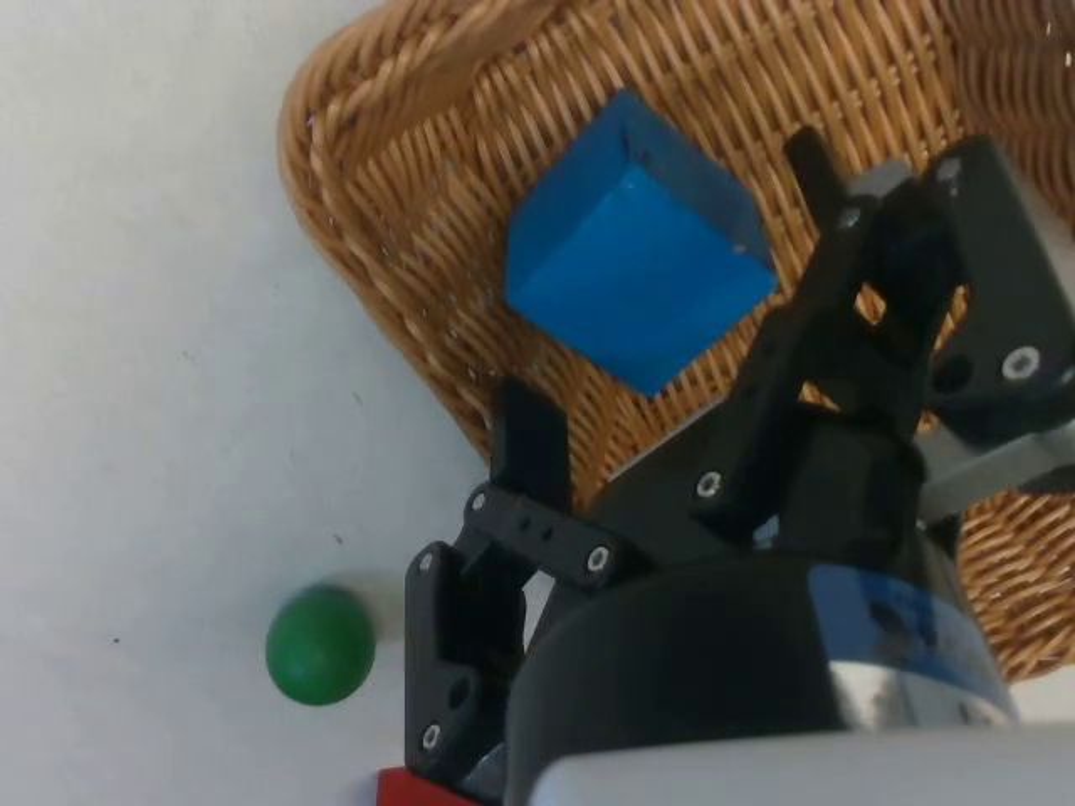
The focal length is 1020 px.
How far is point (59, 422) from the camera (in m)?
0.362
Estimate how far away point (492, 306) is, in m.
0.294
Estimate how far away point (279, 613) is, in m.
0.406
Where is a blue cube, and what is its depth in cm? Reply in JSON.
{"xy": [634, 242], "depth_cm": 24.2}
